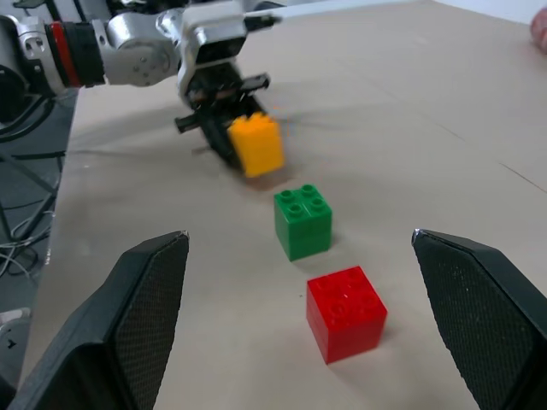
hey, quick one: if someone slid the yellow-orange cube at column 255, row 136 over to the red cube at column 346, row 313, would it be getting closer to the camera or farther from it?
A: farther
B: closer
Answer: B
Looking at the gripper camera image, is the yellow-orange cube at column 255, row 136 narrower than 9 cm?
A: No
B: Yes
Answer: B
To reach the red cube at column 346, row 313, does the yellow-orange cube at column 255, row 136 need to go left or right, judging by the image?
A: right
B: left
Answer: A
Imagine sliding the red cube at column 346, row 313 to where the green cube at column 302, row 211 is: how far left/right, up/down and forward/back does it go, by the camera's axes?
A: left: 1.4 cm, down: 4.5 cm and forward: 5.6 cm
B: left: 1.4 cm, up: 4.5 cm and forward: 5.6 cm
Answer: B
